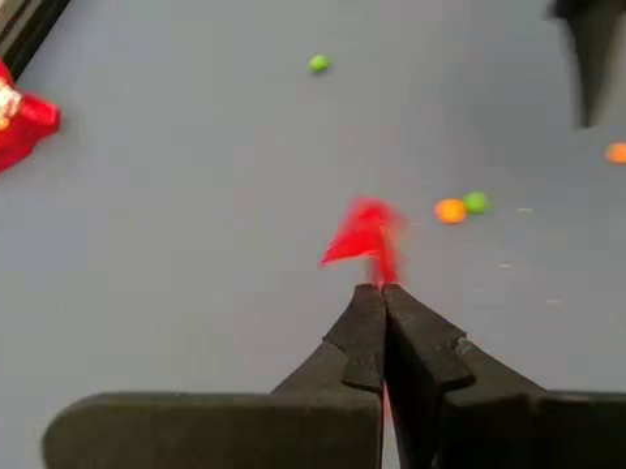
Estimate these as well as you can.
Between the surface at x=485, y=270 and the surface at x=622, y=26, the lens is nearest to the surface at x=622, y=26.
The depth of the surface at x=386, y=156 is twelve inches.
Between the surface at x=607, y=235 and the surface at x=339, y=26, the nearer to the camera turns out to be the surface at x=607, y=235.
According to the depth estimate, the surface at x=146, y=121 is thirteen inches from the camera.
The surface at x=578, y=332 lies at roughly ten inches from the camera.
